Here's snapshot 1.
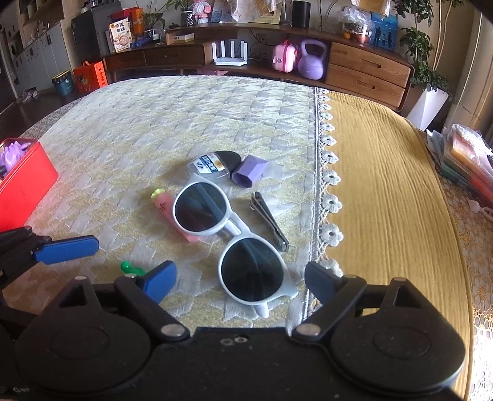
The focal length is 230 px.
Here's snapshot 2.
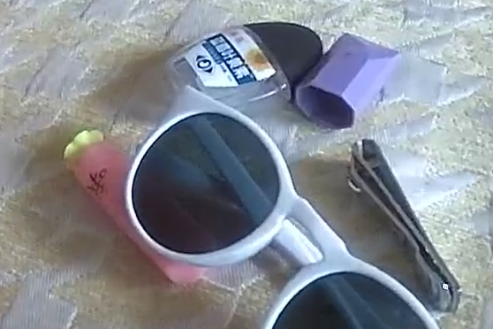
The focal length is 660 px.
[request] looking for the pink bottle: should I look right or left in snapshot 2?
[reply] left
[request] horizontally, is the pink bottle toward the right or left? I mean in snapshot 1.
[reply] left
